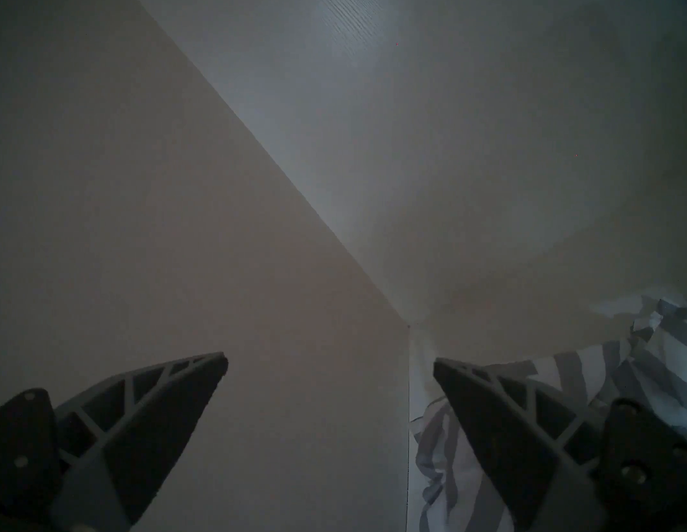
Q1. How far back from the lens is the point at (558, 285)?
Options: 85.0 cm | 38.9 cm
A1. 38.9 cm

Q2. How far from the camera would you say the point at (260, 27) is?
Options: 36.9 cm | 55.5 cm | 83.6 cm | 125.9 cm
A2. 36.9 cm

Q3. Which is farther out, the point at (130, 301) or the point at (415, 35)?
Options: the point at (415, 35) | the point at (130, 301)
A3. the point at (415, 35)

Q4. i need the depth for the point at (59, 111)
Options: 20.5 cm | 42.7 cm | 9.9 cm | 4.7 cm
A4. 20.5 cm

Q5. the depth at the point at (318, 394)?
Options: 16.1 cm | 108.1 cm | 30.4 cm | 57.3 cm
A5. 30.4 cm

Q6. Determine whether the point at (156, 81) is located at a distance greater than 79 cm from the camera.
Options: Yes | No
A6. No

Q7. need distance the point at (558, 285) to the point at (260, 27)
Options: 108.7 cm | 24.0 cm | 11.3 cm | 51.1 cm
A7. 51.1 cm

